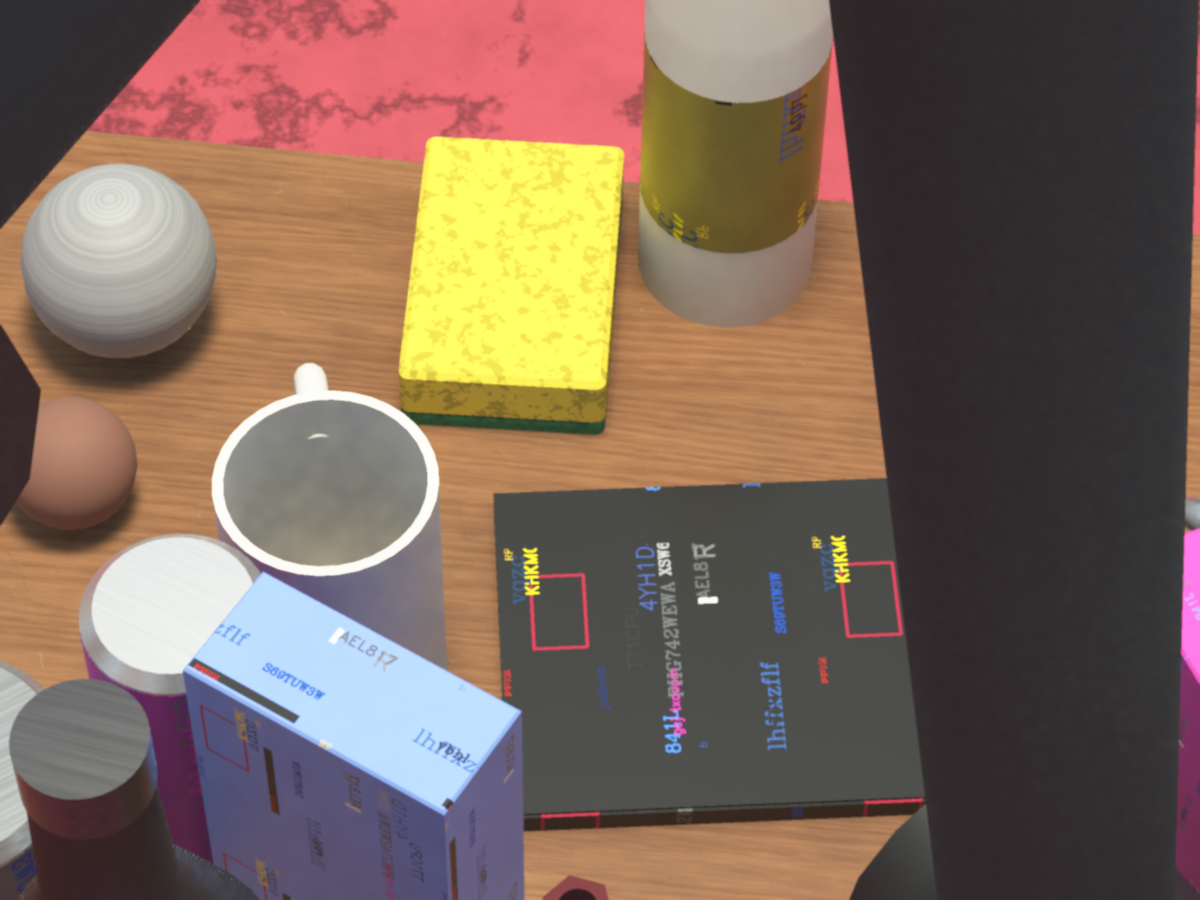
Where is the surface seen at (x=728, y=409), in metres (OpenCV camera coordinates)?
(0.043, -0.014, 1.180)

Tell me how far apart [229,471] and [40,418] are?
0.11 meters

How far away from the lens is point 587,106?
6.777 feet

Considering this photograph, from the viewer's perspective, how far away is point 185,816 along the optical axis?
3.326 ft

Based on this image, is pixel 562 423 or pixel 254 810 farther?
pixel 562 423

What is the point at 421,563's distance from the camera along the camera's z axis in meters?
1.03

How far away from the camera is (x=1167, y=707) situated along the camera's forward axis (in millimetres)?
750

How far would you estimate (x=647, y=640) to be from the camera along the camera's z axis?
1.11 metres

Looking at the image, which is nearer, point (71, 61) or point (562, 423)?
point (71, 61)

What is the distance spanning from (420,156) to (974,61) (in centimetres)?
152.7

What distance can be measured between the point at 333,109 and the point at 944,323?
149.2 centimetres

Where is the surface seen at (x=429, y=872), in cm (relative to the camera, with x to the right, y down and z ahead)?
(-4.5, 11.1, 92.5)

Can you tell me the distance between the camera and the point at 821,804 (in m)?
1.08

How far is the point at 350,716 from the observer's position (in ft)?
2.99

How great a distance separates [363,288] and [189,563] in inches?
9.71

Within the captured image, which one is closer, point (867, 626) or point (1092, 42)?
point (1092, 42)

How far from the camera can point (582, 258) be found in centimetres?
118.1

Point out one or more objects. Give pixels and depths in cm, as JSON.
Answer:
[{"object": "book", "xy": [706, 654], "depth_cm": 111.2}, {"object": "sponge", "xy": [513, 286], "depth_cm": 117.4}]
